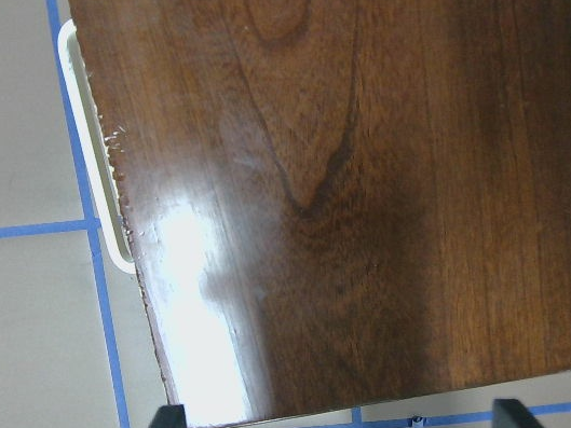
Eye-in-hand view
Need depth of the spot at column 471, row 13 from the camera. approx. 25 cm
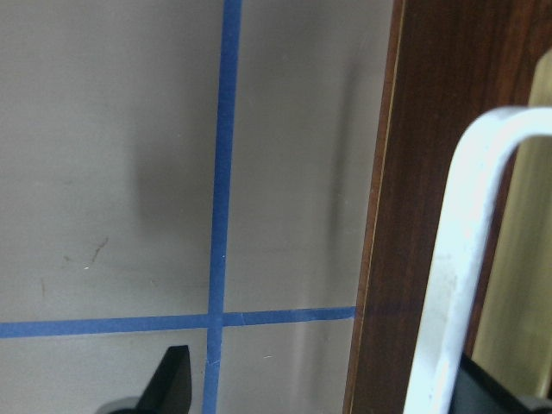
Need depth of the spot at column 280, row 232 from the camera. approx. 28 cm
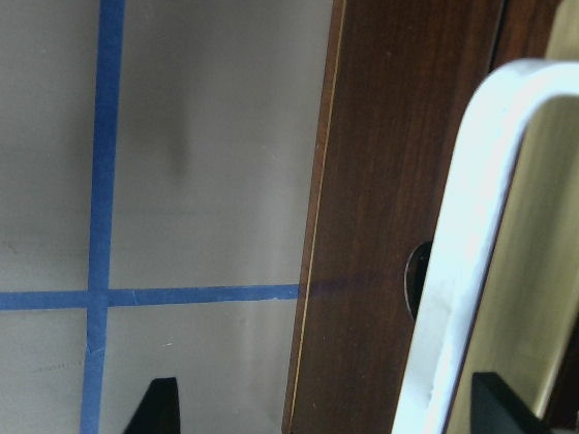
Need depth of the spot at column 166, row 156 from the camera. approx. 25 cm
